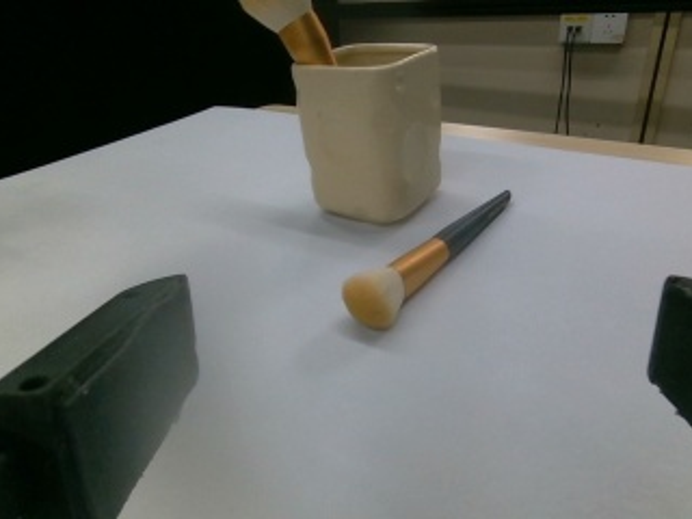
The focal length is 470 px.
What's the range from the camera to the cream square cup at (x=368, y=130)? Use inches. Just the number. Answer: 11.5
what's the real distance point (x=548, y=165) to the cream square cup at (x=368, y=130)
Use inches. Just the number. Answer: 7.3
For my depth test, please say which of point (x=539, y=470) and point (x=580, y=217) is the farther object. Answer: point (x=580, y=217)
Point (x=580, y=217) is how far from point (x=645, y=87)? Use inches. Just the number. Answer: 49.3
